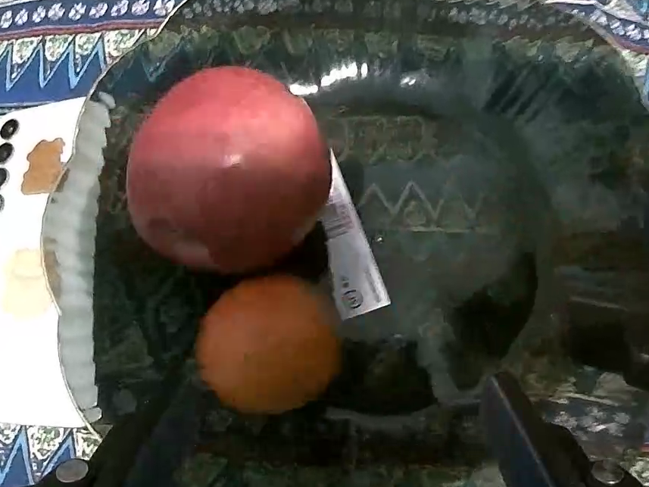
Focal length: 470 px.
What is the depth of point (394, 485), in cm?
16.6
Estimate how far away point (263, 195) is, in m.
0.142
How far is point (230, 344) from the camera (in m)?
0.144
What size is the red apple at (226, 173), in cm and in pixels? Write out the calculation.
Real size ≈ 6.7 cm
Endpoints: (163, 254), (291, 93)
Size in the image = √((291 − 163)² + (254 − 93)²) = 206 px
